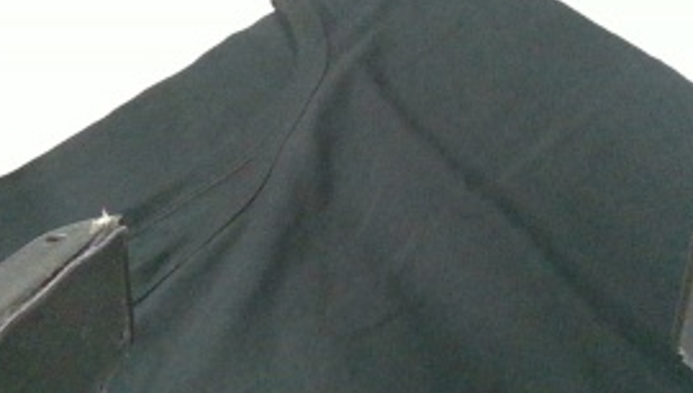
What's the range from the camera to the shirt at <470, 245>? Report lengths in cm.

22.2 centimetres

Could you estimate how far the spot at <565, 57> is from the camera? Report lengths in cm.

26.3 centimetres

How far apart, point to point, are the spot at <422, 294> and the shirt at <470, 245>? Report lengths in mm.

28 millimetres

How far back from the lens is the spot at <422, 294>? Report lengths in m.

0.215 metres

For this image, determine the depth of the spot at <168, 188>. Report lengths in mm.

264 millimetres

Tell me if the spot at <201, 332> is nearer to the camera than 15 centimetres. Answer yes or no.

No

